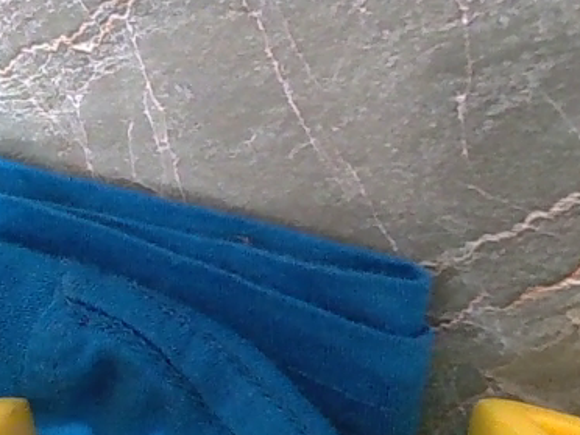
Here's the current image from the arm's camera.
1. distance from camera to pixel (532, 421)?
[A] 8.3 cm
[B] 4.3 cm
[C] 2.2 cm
[A] 8.3 cm
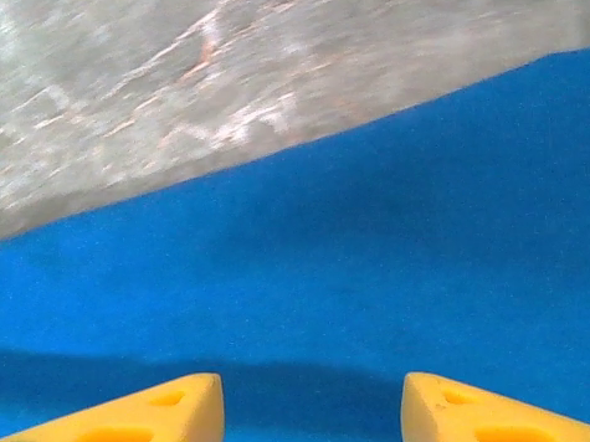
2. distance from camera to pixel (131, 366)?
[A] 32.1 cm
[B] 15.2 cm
[B] 15.2 cm
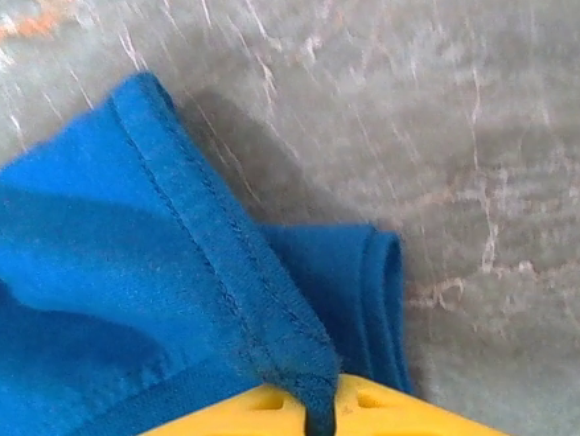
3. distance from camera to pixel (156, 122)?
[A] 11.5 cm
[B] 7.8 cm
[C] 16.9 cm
[A] 11.5 cm
